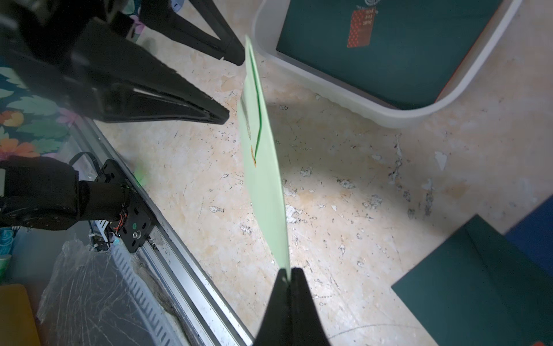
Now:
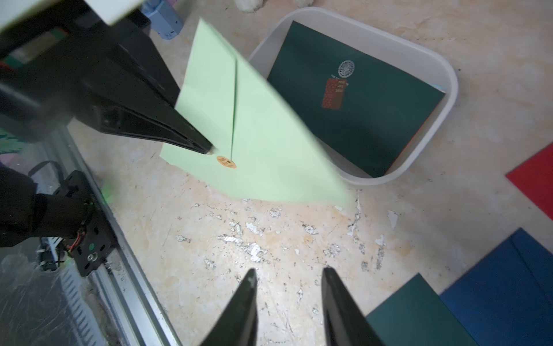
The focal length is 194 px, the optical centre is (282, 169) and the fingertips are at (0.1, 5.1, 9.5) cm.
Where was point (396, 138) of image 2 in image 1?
[442, 64]
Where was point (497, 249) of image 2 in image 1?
out of view
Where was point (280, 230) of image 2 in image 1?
[314, 188]
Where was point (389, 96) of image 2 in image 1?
[431, 13]
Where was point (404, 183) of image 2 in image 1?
[452, 118]
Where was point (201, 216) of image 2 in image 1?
[231, 186]
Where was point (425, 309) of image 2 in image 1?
[488, 251]
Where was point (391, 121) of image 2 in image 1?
[435, 43]
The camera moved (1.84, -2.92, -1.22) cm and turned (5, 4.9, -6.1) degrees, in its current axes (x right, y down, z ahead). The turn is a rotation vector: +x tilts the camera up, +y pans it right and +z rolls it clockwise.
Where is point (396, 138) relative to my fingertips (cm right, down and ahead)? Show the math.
Same point in image 1: (442, 64)
Lens distortion: small, but non-square pixels can throw off triangulation
Depth by eye: about 22.6 cm
Right of the camera: about 13.3 cm
Down from the camera: about -3.3 cm
From the fingertips = (right, down, depth) - fingertips = (13.3, -3.3, 22.6) - (0.1, 5.1, 9.5) = (13.2, -8.4, 13.1) cm
Would closing now pinch that exact spot? no
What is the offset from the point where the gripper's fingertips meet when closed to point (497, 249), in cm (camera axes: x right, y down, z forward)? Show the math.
Same point in image 1: out of view, so can't triangulate
Depth by eye: about 20.0 cm
Right of the camera: about 22.2 cm
Down from the camera: about 7.8 cm
From the fingertips = (right, down, depth) - fingertips = (22.2, 7.8, 20.0) - (0.1, 5.1, 9.5) = (22.1, 2.7, 10.5) cm
Would closing now pinch that exact spot? no
